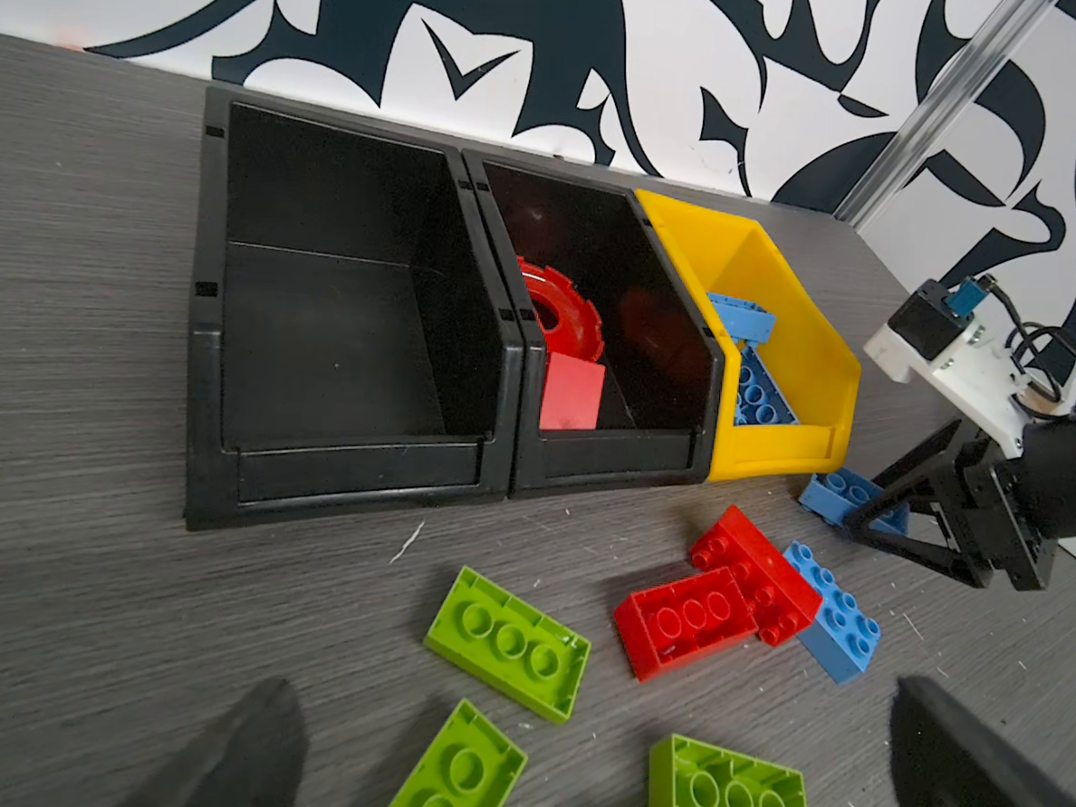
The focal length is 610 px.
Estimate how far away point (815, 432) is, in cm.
39.1
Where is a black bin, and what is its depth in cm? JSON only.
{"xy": [352, 346], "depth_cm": 32.7}
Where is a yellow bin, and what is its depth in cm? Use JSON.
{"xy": [721, 248], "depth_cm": 47.6}
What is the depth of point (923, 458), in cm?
36.3
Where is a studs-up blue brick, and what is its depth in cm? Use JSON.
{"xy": [841, 637], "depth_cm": 32.7}
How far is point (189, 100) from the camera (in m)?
0.40
